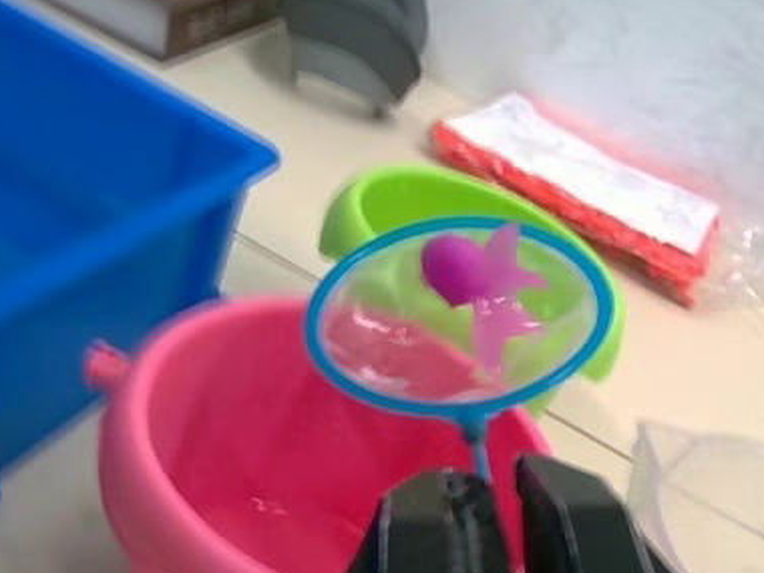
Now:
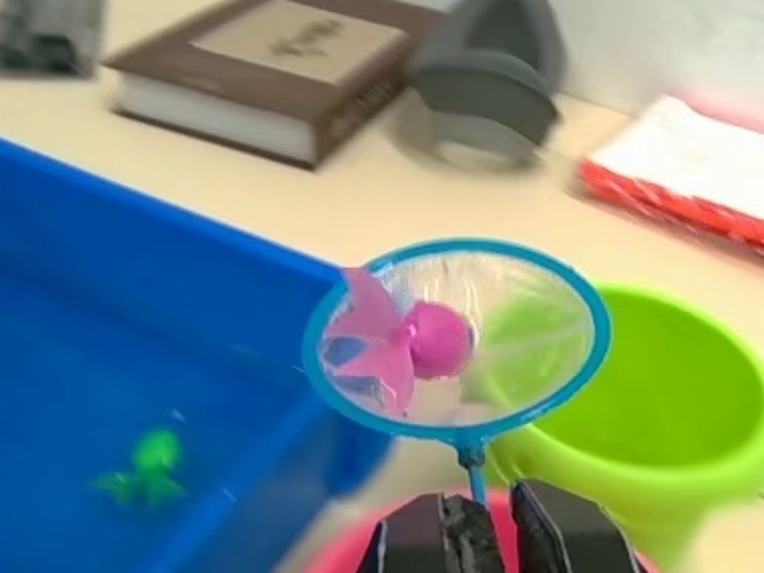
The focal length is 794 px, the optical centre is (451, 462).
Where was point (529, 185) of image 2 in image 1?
[381, 136]
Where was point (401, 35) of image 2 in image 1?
out of view
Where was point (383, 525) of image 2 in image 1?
on the gripper
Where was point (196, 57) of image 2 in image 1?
out of view
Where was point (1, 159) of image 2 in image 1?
out of view
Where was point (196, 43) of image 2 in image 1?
out of view
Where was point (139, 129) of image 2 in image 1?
out of view
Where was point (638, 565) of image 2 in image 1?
on the gripper
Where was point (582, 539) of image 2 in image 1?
on the gripper
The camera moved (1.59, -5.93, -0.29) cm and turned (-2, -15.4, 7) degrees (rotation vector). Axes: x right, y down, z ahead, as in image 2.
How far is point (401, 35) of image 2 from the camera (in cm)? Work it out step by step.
Match in image 1: out of view, so can't triangulate
Depth ≈ 62.6 cm
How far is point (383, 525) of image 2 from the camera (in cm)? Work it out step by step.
Match in image 1: it moves with the camera, so can't triangulate
Depth ≈ 7.8 cm
